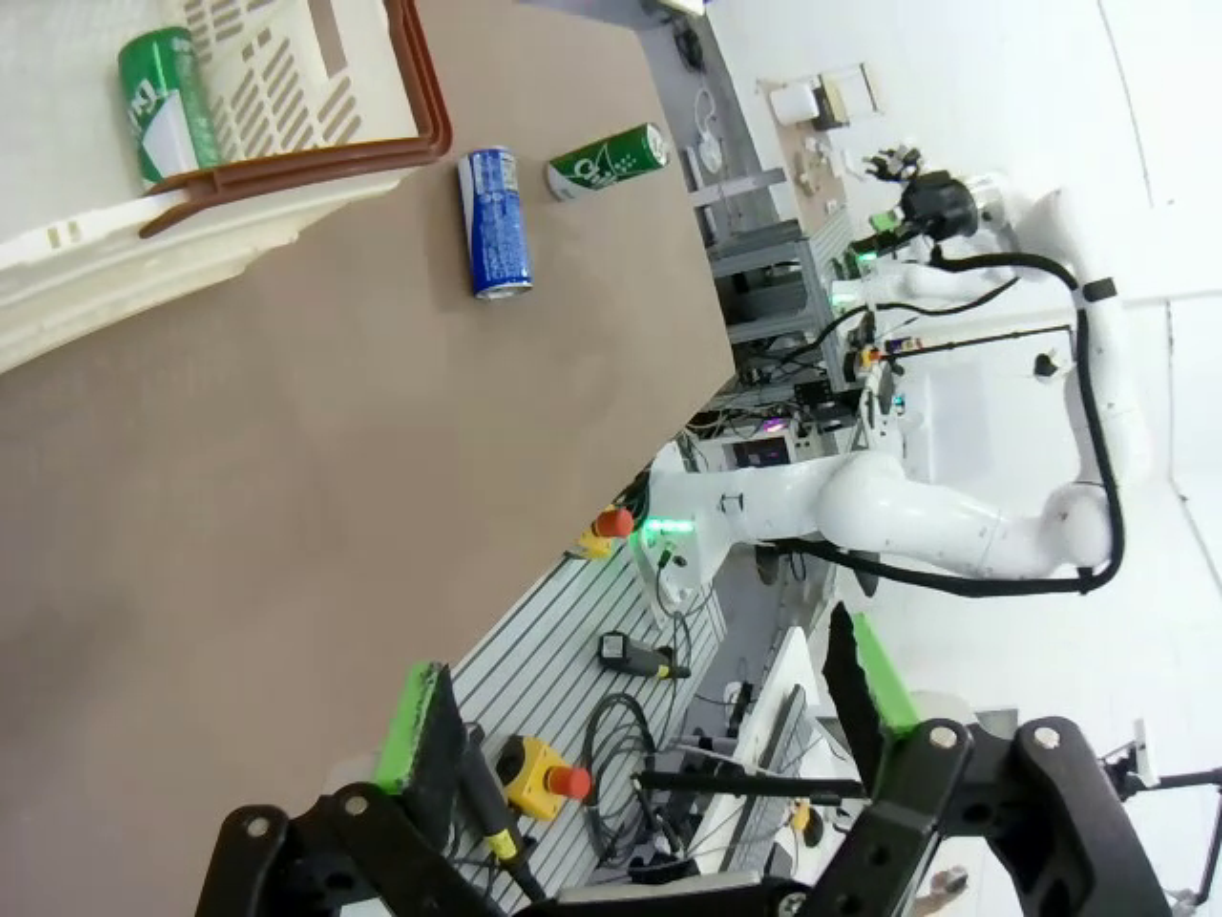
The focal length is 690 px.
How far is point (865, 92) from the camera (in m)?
2.519
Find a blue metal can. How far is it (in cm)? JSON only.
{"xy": [499, 249], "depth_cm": 58.1}
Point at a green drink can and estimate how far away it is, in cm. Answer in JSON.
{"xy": [638, 151], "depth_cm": 66.4}
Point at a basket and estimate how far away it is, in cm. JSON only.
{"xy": [325, 94], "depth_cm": 30.9}
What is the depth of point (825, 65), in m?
3.626
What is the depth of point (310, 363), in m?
0.456
